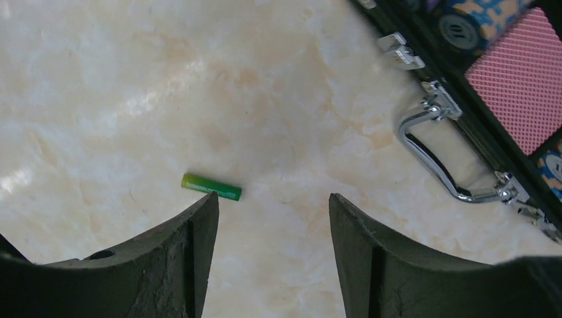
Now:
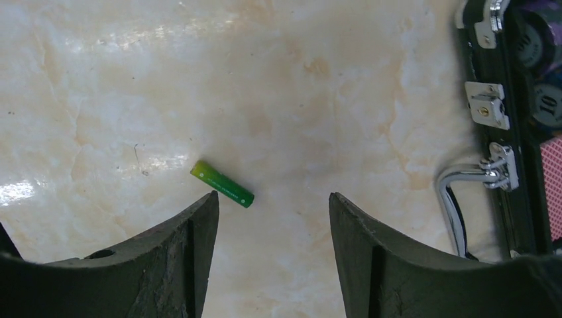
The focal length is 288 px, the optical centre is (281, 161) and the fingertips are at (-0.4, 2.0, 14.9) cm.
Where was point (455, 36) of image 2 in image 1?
[353, 6]
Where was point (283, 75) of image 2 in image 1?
[221, 94]
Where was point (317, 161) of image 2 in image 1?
[280, 153]
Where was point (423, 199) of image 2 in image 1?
[394, 154]
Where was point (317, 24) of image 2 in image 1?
[231, 44]
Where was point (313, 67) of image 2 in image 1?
[242, 79]
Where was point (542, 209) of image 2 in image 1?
[497, 127]
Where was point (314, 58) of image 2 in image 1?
[240, 71]
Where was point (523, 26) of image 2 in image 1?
out of view
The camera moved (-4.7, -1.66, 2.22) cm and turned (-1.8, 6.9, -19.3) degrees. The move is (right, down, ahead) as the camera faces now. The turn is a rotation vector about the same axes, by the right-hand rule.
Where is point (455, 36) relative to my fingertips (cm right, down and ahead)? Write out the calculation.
Match in image 1: (353, 6)
Lens distortion: small
With the camera's turn undone = (353, 6) rotated by (1.8, -6.9, 19.3) degrees = (366, 26)
Parallax in x = 366 − 455 = -89 px
Pixels from centre = 366 − 281 = 85 px
Depth = (focal length × move right − pixels from centre × move ahead) ÷ parallax = (288 × (-4.7) − 85 × 2.22) ÷ (-89) = (-1353.6 − 188.7) ÷ (-89) = -1542.3 ÷ (-89) = 17.3 cm
Right of the camera ≈ 10.6 cm
Down from the camera ≈ -7.6 cm
Offset = (right, down, depth) − fingertips = (10.6, -7.6, 17.3) − (-0.4, 2.0, 14.9) = (11.0, -9.6, 2.4) cm
Between the fingers? no
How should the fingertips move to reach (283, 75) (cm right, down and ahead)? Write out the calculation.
Match in image 1: (221, 94)
Lens distortion: small
With the camera's turn undone = (221, 94) rotated by (1.8, -6.9, 19.3) degrees = (212, 60)
Parallax in x = 212 − 283 = -71 px
Pixels from centre = 212 − 281 = -69 px
Depth = (focal length × move right − pixels from centre × move ahead) ÷ parallax = (288 × (-4.7) − (-69) × 2.22) ÷ (-71) = (-1353.6 − (-153.18)) ÷ (-71) = -1200.42 ÷ (-71) = 16.9 cm
Right of the camera = (x − centre x) × depth ÷ focal length = (283 − 281) × 16.9 ÷ 288 = 0.1 cm
Down from the camera = (y − centre y) × depth ÷ focal length = (75 − 161) × 16.9 ÷ 288 = -5.0 cm
Offset = (right, down, depth) − fingertips = (0.1, -5.0, 16.9) − (-0.4, 2.0, 14.9) = (0.5, -7.0, 2.0) cm
Between the fingers? no
